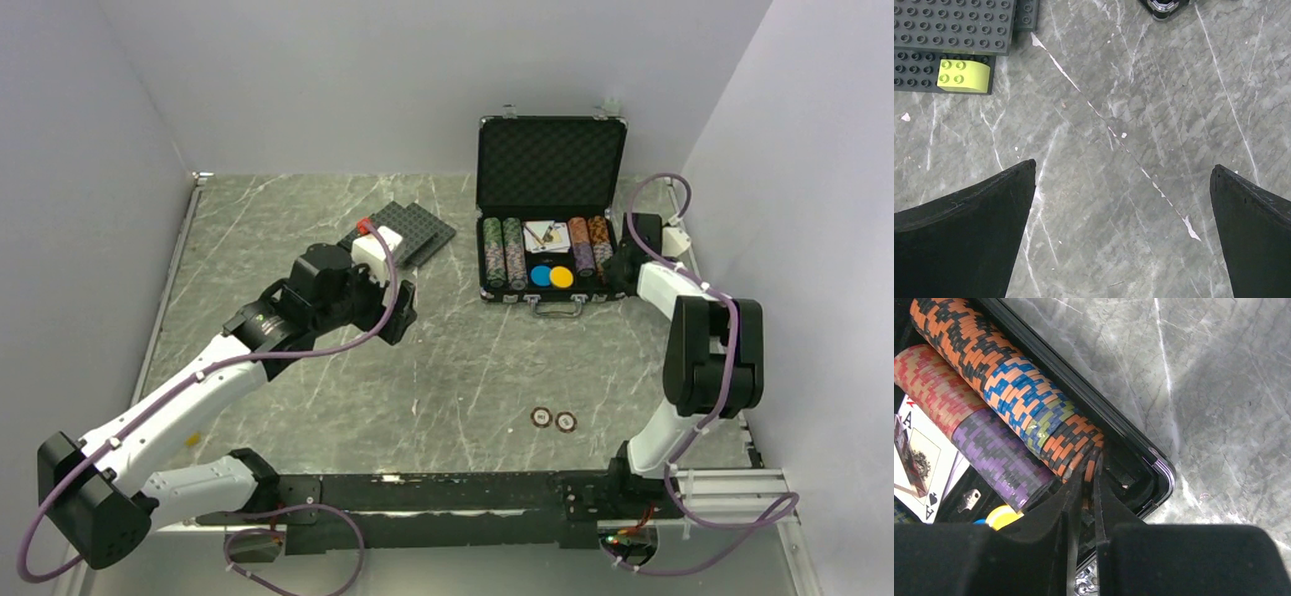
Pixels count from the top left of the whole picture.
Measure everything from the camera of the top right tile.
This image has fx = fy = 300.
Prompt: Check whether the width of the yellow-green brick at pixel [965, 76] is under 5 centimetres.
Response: Yes.

